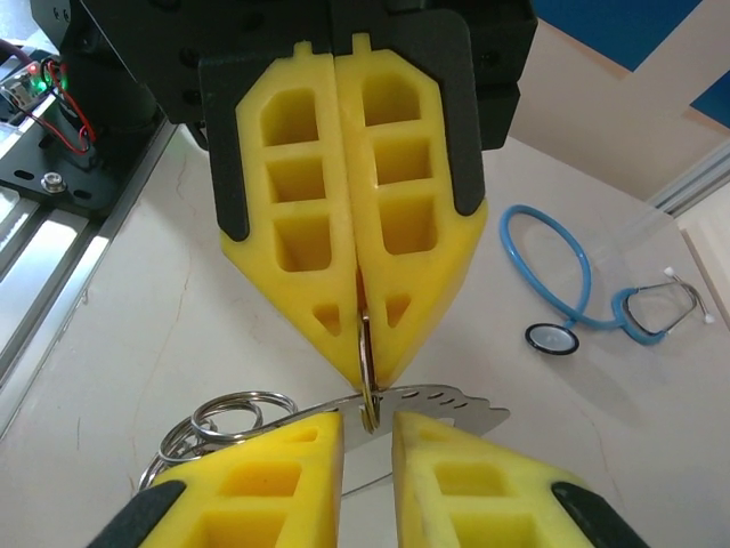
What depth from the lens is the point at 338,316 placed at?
8.6cm

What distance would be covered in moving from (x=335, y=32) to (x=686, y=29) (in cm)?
66.4

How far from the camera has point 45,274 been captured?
10.44 inches

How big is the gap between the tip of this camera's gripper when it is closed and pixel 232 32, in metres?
0.092

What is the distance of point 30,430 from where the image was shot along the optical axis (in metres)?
0.221

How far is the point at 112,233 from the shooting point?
0.975 feet

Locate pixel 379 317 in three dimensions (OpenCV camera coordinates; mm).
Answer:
(3, 8, 84)

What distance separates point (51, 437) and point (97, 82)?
0.218m

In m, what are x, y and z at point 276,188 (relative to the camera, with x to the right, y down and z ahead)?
(-0.017, -0.017, 0.088)

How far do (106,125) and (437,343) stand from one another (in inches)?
11.67

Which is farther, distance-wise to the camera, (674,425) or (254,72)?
(674,425)

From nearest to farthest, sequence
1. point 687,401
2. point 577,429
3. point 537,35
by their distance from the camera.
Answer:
point 577,429 → point 687,401 → point 537,35

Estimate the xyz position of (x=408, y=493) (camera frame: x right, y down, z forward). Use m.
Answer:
(0.007, 0.032, 0.066)

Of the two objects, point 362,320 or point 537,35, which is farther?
point 537,35

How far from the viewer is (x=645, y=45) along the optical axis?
566mm

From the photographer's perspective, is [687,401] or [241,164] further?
[687,401]

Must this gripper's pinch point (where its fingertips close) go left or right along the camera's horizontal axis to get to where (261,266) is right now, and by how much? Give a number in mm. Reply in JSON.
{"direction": "left", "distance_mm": 20}

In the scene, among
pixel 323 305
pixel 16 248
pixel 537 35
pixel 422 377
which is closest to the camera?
pixel 323 305

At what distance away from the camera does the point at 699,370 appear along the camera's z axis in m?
0.501

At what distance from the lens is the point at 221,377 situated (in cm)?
27.5

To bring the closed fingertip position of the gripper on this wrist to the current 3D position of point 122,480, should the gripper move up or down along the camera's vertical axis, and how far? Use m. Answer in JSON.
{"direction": "down", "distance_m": 0.071}

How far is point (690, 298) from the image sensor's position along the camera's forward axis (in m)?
0.579

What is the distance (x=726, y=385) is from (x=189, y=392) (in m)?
0.574

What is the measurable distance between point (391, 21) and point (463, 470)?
8.3 cm

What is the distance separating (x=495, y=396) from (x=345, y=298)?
30.9cm

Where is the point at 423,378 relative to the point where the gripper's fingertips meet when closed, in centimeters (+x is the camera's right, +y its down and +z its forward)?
(4.5, 4.5, 24.3)

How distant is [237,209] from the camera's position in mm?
84
